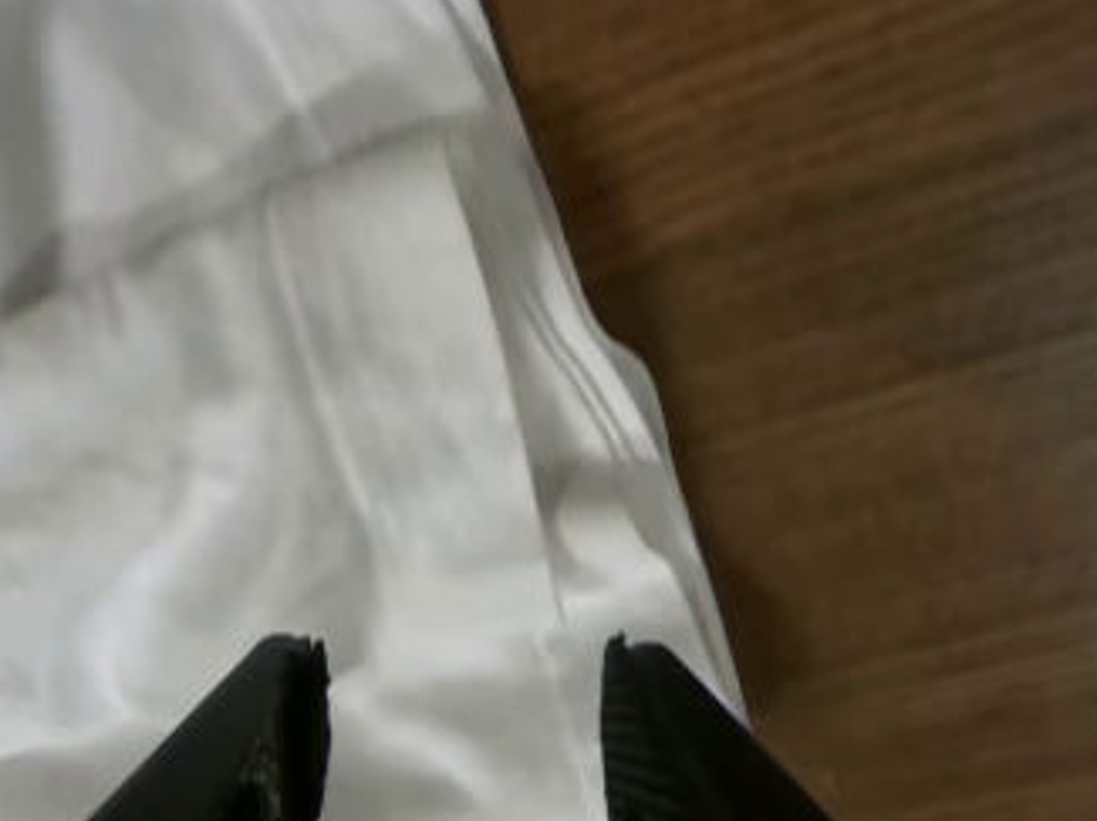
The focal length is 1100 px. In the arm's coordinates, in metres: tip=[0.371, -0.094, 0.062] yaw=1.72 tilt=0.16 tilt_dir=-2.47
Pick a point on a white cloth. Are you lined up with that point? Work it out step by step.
White cloth: at (5, 353)
Spot straight below the gripper: (504, 379)
Offset right in the image ~ -0.080 m
Offset up in the image ~ 0.001 m
Image right, in the arm's axes = (cos(yaw), sin(yaw)) = (cos(1.72), sin(1.72)) = (-0.149, 0.989)
Image up, in the arm's axes = (-sin(yaw), cos(yaw)) = (-0.989, -0.149)
Move = offset right * image right + offset up * image up = -0.080 * (-0.149, 0.989) + 0.001 * (-0.989, -0.149) = (0.011, -0.079) m
New position = tip + move = (0.371, -0.094) + (0.011, -0.079) = (0.382, -0.173) m
Distance to move = sqrt(0.011**2 + (-0.079)**2) = 0.080 m
Lined up (within 0.02 m)? 0.080 >= 0.02, so no
